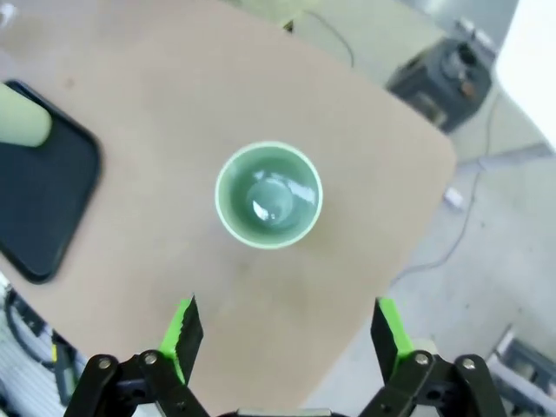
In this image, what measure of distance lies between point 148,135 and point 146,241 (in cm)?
14.9

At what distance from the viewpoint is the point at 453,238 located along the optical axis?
4.580ft

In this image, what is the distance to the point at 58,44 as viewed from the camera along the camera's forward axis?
0.401 meters

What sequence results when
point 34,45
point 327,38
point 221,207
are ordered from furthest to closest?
point 327,38 > point 34,45 > point 221,207

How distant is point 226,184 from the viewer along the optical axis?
0.909ft

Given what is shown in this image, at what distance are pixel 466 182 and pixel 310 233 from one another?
1.340 meters

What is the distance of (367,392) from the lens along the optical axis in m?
1.433

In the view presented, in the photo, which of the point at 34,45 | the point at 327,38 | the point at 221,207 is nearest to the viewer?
the point at 221,207

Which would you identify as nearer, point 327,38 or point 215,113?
point 215,113

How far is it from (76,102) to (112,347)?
0.388 m

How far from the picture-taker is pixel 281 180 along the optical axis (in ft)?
1.313

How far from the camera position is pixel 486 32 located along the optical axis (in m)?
1.402

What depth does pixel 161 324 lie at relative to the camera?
1.345 ft

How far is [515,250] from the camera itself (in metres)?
1.405

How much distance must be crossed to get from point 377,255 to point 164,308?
0.305 metres

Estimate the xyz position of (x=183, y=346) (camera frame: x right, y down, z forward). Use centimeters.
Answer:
(-3.9, 5.2, 11.6)

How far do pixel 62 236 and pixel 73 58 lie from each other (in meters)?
0.298

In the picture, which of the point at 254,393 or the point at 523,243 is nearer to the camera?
the point at 254,393

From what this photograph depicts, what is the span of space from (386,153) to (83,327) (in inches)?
20.65

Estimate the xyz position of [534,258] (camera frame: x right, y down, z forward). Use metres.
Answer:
(1.476, 0.242, 1.411)

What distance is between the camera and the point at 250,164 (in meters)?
0.303

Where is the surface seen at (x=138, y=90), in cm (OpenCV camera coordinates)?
(-21.0, -18.5, 40.6)
